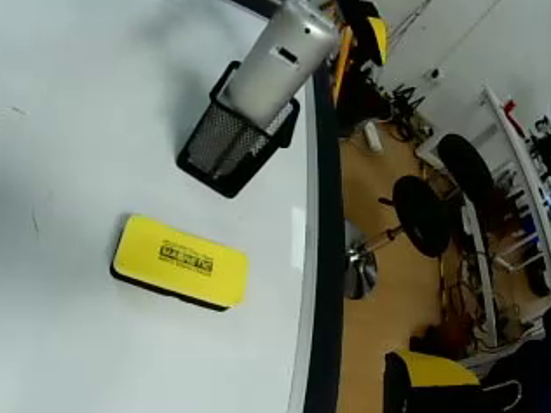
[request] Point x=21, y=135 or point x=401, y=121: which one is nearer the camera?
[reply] That would be point x=21, y=135.
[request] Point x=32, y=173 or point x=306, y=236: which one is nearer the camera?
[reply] That would be point x=32, y=173.
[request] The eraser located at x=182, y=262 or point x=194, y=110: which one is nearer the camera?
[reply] That would be the eraser located at x=182, y=262.
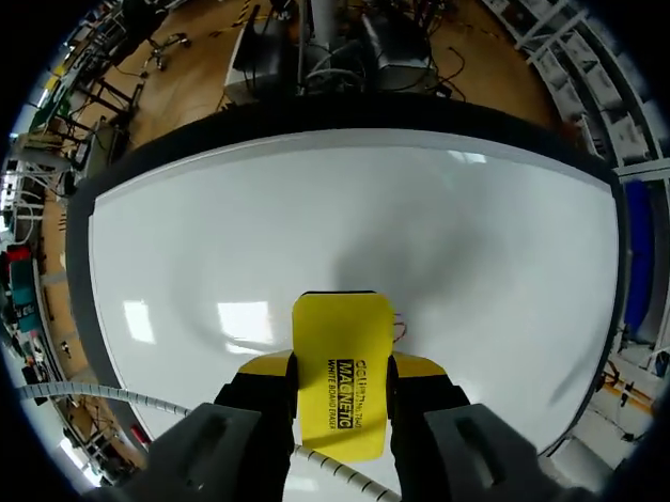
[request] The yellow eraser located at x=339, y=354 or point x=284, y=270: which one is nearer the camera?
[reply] That would be the yellow eraser located at x=339, y=354.
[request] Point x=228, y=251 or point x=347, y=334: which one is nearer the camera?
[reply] That would be point x=347, y=334.
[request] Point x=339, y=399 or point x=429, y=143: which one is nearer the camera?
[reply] That would be point x=339, y=399.
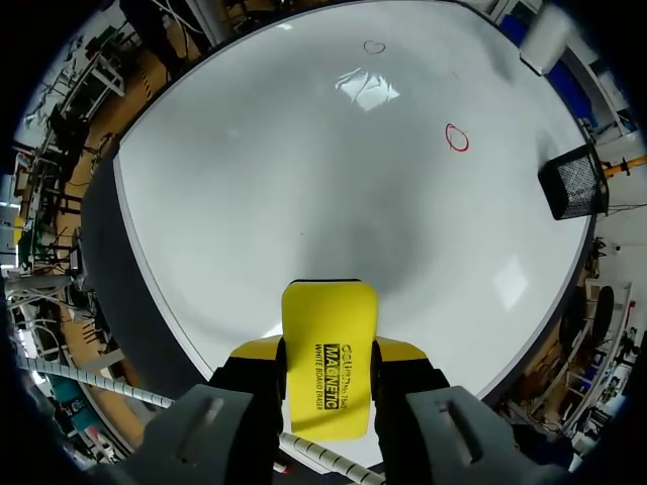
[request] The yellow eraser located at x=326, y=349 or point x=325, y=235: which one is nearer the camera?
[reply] That would be the yellow eraser located at x=326, y=349.
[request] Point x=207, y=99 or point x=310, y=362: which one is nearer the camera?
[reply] That would be point x=310, y=362.
